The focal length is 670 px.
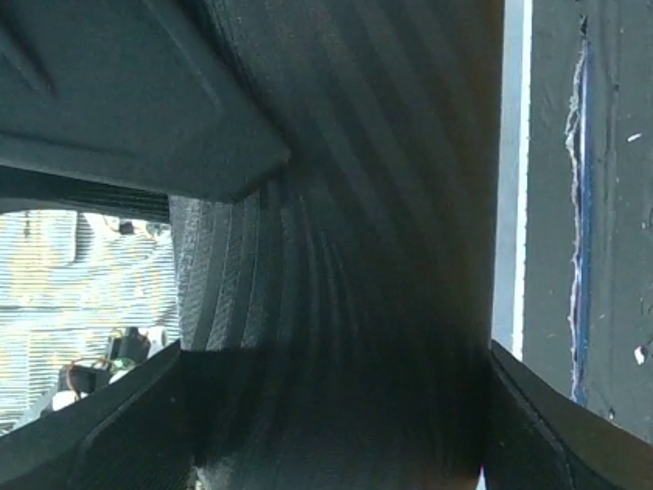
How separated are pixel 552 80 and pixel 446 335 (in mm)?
310

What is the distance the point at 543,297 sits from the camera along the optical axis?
37.6 cm

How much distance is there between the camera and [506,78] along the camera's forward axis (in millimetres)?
440

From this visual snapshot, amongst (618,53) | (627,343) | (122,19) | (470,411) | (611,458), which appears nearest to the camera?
(611,458)

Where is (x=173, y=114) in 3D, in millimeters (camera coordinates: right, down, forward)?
(-23, -19, 102)

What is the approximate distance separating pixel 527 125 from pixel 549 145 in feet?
0.096

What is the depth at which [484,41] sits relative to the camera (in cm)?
10.5

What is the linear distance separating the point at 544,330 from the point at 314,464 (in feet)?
0.922

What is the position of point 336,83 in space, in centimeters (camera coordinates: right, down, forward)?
(0.2, -2.5, 10.4)

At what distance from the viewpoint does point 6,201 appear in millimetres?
169

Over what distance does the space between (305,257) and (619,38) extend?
11.36 inches

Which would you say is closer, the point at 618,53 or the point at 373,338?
the point at 373,338

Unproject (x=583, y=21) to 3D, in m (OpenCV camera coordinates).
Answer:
(0.142, -0.123, 0.362)

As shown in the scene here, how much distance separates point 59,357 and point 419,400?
3.129ft

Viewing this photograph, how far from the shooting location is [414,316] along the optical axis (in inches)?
4.51

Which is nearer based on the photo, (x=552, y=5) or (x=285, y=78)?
(x=285, y=78)

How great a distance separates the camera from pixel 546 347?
14.57 inches

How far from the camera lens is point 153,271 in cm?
101.3

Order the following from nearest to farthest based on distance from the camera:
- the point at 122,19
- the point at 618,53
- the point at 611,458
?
the point at 611,458 < the point at 122,19 < the point at 618,53

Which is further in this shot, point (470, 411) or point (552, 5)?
point (552, 5)

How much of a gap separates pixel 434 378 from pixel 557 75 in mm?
309

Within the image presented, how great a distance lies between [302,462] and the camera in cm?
12.3

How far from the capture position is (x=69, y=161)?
10.2 cm
